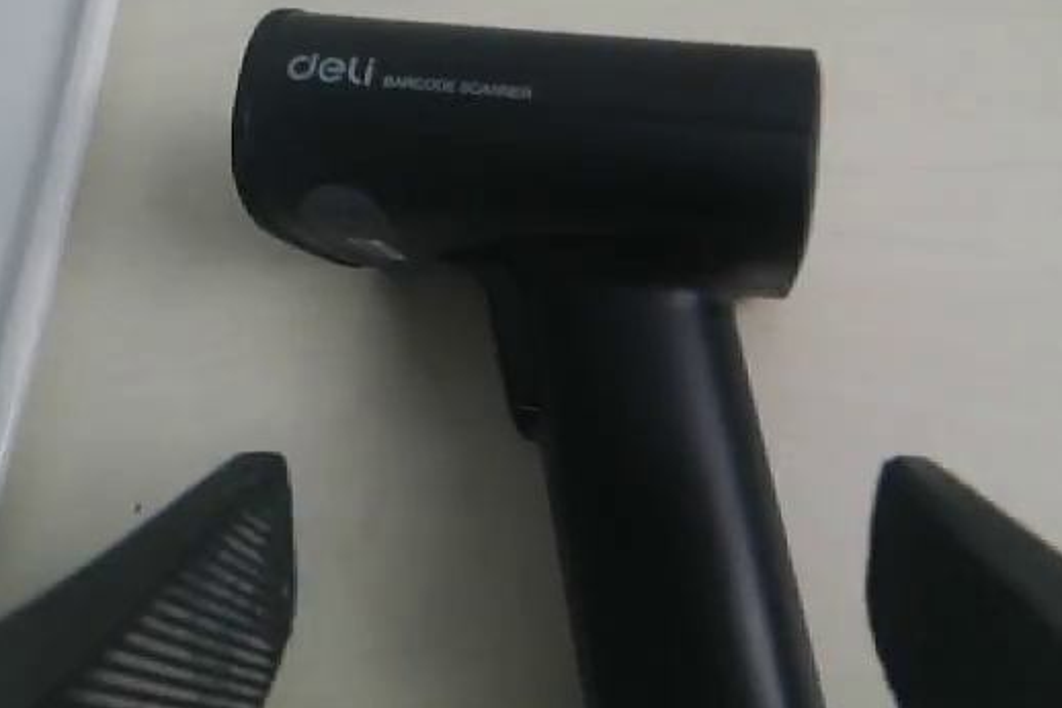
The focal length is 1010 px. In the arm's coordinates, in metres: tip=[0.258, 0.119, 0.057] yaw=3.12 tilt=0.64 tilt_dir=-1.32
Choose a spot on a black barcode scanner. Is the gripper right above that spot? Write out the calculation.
Black barcode scanner: pixel (601, 208)
Going straight down, the gripper lands at: (625, 515)
Error right in the image ≈ -0.003 m
Error up in the image ≈ 0.049 m
Image right, in the arm's axes = (cos(yaw), sin(yaw)) = (cos(3.12), sin(3.12)) = (-1.000, 0.022)
Image up, in the arm's axes = (-sin(yaw), cos(yaw)) = (-0.022, -1.000)
Move = error right × image right + error up × image up = -0.003 × (-1.000, 0.022) + 0.049 × (-0.022, -1.000) = (0.002, -0.049) m
Target = tip + move = (0.258, 0.119) + (0.002, -0.049) = (0.260, 0.070) m
Length of the move = √(0.002² + (-0.049)²) = 0.049 m
Lined up (within 0.02 m)? 0.049 ≥ 0.02, so no
